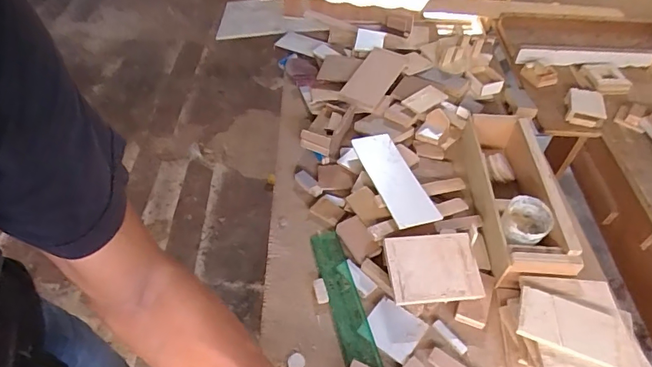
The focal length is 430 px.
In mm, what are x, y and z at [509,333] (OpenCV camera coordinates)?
(253, 206, 593)

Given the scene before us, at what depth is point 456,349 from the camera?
585mm

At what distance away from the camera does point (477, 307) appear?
60.6 centimetres

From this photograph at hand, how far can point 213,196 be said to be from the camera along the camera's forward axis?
1706 millimetres

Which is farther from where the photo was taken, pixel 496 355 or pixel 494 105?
pixel 494 105

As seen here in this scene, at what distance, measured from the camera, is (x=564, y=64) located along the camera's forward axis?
3.312 ft

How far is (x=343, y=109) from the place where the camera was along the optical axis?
0.852m

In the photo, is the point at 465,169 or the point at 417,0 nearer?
the point at 465,169

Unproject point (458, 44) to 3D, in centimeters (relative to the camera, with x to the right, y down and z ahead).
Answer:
(29.3, -30.6, 95.2)

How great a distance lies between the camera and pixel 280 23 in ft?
3.514

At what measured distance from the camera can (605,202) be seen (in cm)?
88.6

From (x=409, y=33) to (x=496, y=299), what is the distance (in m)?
0.644

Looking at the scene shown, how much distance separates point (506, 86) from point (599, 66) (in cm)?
22.2

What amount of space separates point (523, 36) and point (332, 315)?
0.876 meters

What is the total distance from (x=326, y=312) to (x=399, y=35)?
685 millimetres

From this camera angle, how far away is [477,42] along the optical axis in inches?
39.01

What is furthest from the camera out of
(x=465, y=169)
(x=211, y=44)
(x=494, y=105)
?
(x=211, y=44)

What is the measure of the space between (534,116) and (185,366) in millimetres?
791

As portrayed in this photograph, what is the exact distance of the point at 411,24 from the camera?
1.014 m

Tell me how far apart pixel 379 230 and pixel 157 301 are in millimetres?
372

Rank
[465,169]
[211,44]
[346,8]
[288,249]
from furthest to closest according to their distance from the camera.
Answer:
[211,44]
[346,8]
[465,169]
[288,249]

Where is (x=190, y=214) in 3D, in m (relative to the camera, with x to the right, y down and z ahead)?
(-0.508, 0.118, 1.625)

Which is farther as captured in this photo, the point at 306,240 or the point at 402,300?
the point at 306,240
